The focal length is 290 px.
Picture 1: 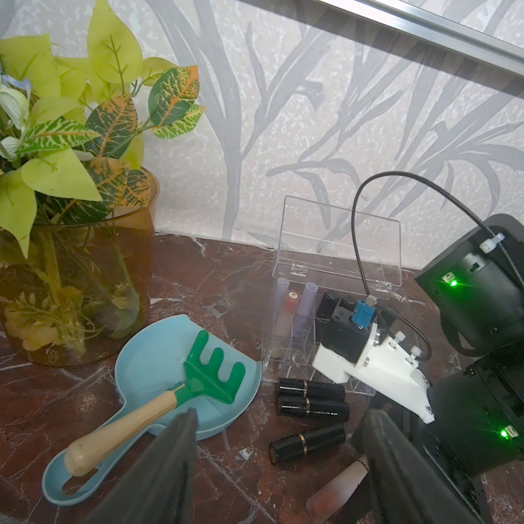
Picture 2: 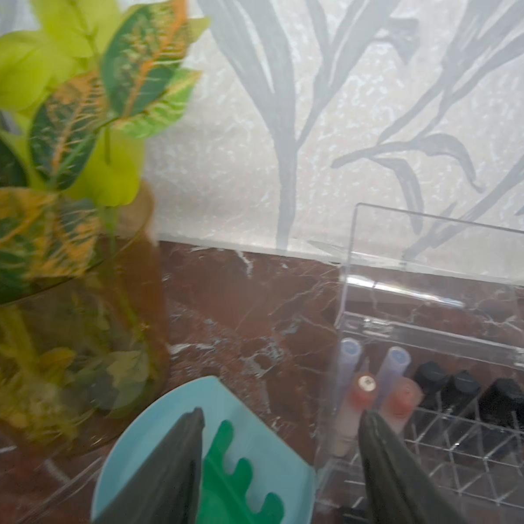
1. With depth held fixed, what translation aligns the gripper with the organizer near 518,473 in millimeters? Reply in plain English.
Shift 207 mm to the right and 179 mm down.
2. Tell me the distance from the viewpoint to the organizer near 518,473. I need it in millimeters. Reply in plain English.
252 mm.
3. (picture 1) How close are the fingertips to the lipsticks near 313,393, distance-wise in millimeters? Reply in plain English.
255 mm in a straight line.
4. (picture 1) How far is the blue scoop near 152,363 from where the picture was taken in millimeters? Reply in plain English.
Looks like 329 mm.
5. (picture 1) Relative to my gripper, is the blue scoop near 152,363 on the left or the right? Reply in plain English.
Left.
